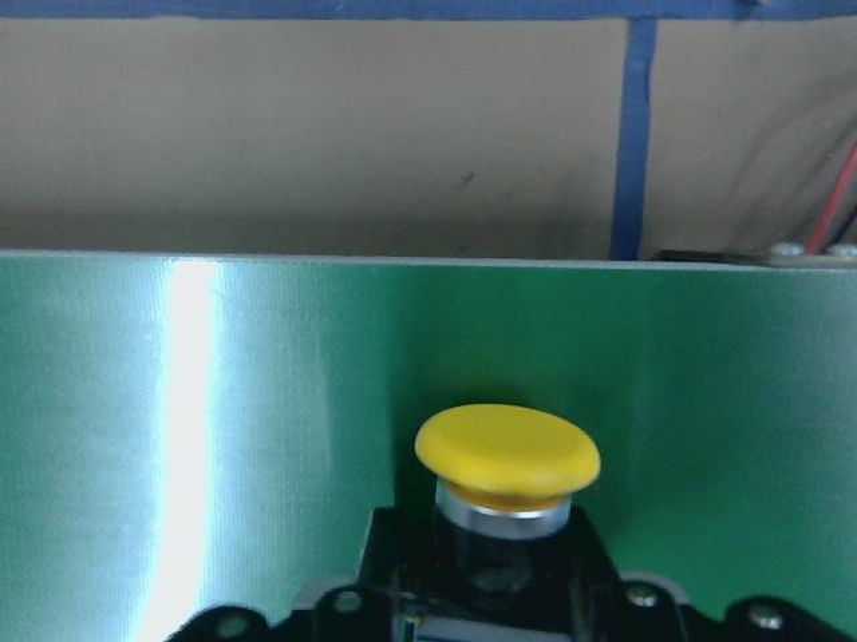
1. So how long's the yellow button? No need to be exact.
0.04 meters
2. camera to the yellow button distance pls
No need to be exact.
0.14 meters
